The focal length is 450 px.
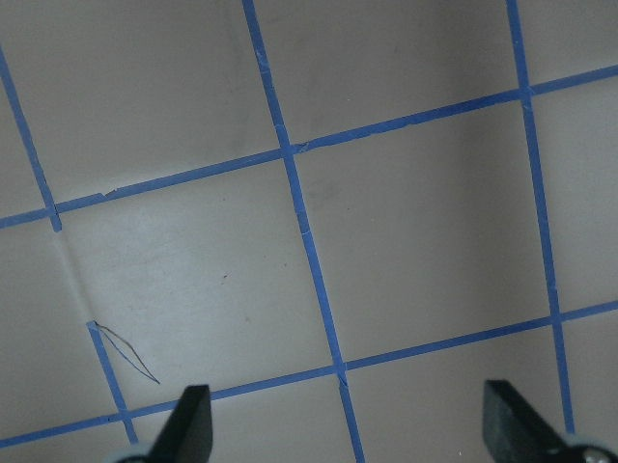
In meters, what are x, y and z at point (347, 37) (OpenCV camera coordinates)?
(0.034, -0.183, 0.423)

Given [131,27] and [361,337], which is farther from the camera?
[361,337]

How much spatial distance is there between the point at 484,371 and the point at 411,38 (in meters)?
0.357

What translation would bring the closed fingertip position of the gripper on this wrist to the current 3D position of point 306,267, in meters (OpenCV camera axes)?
(-0.016, -0.020, 0.308)

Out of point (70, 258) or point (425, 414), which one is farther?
point (425, 414)

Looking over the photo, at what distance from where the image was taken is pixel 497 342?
486 mm

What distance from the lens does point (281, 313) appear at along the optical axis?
478 mm

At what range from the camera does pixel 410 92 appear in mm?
433

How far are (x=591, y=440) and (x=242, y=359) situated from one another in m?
0.408

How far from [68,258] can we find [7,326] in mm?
106

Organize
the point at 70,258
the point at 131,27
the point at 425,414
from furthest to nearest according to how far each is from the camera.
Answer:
the point at 425,414 > the point at 70,258 > the point at 131,27

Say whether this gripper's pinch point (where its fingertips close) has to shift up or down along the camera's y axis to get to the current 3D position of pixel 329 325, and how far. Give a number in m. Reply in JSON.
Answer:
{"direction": "down", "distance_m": 0.043}

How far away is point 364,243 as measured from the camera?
0.463m

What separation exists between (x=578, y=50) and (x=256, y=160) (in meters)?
0.327

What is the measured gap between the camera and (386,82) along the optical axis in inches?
16.99

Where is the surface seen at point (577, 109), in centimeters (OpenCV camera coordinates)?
(26.1, -11.9, 43.7)

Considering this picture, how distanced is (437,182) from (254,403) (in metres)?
0.310

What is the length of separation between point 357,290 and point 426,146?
16.3 centimetres

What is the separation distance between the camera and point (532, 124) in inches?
17.33

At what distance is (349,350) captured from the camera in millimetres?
487

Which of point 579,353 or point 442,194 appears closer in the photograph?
point 442,194

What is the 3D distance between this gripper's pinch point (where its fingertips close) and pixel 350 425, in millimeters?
382

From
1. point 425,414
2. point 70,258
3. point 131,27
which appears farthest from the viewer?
point 425,414

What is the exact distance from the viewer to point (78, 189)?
0.450 meters

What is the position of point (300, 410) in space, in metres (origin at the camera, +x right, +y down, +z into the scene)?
(-0.011, 0.200, 0.501)

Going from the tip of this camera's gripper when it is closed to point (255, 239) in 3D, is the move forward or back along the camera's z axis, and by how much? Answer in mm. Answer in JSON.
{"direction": "forward", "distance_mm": 302}

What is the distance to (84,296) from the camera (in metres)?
0.473
